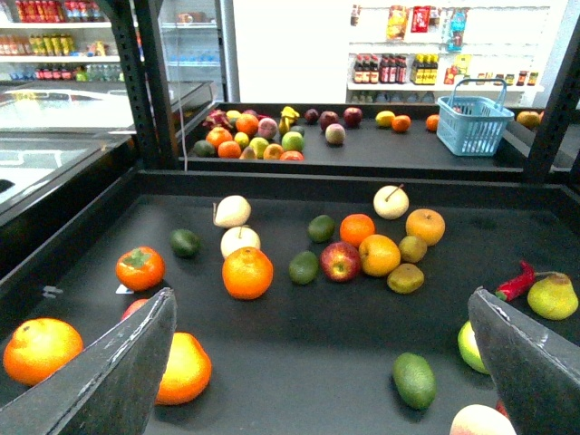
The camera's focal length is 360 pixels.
(1) Looking at this photo, what's the depth of the red chili @ (517, 282), in millimetres?
Solution: 692
(2) Wider than 200 mm? I mean the yellow round fruit @ (378, 255).
Solution: nope
(3) Now find how far the red chili @ (517, 282) is from the persimmon @ (140, 266). (in millimetres)
Solution: 720
